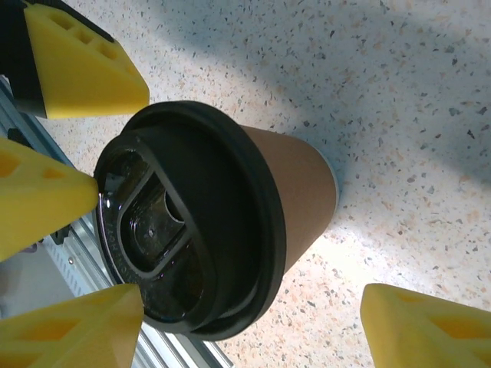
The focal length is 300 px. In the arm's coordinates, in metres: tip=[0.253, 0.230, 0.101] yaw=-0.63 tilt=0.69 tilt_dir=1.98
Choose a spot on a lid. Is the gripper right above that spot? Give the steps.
Lid: pixel (189, 222)
Where the gripper would land: (251, 298)
Gap right in the picture ≈ -0.007 m
Gap up in the picture ≈ 0.027 m
Picture right, in the arm's axes = (cos(yaw), sin(yaw)) = (cos(-0.63), sin(-0.63)) = (0.808, -0.589)
Picture up, in the arm's axes = (-sin(yaw), cos(yaw)) = (0.589, 0.808)
Move = gap right × picture right + gap up × picture up = -0.007 × (0.808, -0.589) + 0.027 × (0.589, 0.808) = (0.010, 0.026) m
Goal = tip + move = (0.253, 0.230) + (0.010, 0.026) = (0.263, 0.256) m
Length of the move = √(0.010² + 0.026²) = 0.028 m
Lined up (within 0.02 m)? 0.028 ≥ 0.02, so no
